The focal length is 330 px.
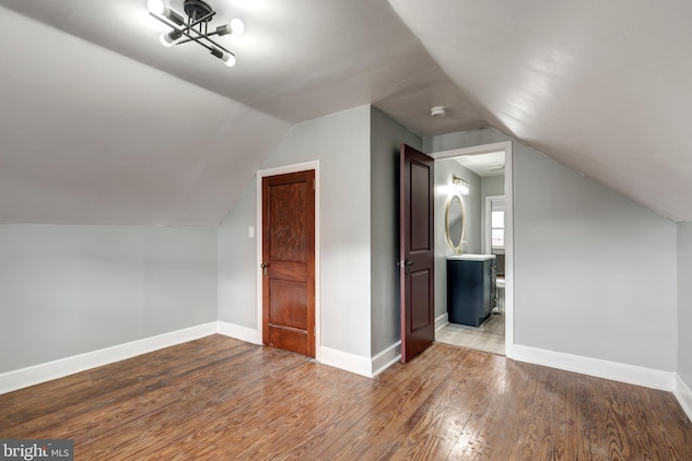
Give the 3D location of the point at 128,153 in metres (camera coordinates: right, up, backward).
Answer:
(-1.78, 0.63, -2.74)

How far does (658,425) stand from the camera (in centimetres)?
213

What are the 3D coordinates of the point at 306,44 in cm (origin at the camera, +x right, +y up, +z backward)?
(-24, 114, -203)

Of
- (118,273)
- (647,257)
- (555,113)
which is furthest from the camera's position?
(118,273)

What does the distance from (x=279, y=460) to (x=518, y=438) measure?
142 centimetres

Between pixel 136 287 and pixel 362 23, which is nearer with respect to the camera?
pixel 362 23

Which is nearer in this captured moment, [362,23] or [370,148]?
[362,23]

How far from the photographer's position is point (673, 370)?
2.57m

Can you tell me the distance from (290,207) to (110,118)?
167 centimetres

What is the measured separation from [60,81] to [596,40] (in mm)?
2716

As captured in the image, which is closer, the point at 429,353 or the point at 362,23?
the point at 362,23

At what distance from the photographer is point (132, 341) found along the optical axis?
3.41m

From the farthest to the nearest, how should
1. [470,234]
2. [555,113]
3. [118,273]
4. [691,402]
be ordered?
[470,234], [118,273], [691,402], [555,113]

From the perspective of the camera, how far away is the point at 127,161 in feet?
9.17

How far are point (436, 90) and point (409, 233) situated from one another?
4.27 feet

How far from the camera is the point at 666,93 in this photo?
0.84 meters

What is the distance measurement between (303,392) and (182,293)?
2.05 metres

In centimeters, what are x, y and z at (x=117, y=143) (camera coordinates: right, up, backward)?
(-178, 68, -261)

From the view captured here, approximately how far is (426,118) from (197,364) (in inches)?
128

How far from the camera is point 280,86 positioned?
2.63 metres

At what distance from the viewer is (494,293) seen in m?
5.12

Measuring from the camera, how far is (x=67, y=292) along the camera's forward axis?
3.00 meters

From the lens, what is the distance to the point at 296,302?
346 centimetres
